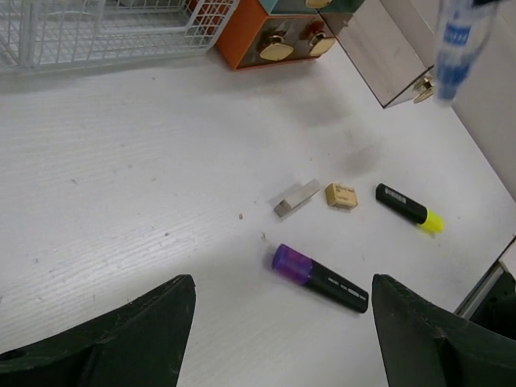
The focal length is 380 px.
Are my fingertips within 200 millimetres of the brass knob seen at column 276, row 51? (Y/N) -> N
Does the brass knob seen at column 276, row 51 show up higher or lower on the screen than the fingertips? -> higher
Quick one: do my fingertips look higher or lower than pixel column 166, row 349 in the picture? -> higher
